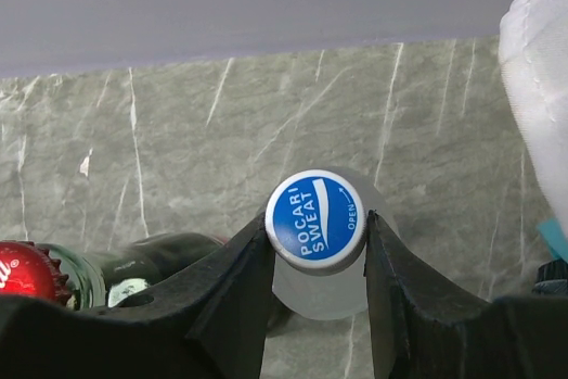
> Is the width of the blue cap at pixel [313, 216] above 0.047 m? Reply YES or NO.
NO
> Which sits in front relative to the camera, the red cap at pixel [15, 267] or the blue cap at pixel [313, 216]?
the red cap
